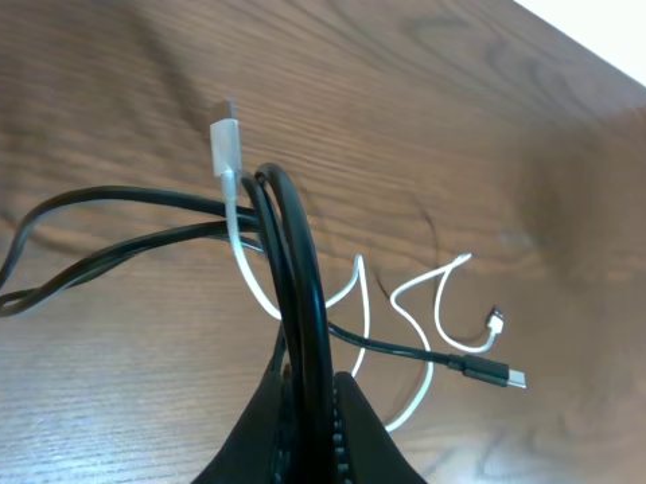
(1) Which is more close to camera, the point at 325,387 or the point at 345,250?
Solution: point at 325,387
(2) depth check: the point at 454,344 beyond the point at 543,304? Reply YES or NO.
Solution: NO
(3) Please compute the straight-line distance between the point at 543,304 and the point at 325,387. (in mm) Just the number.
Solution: 561
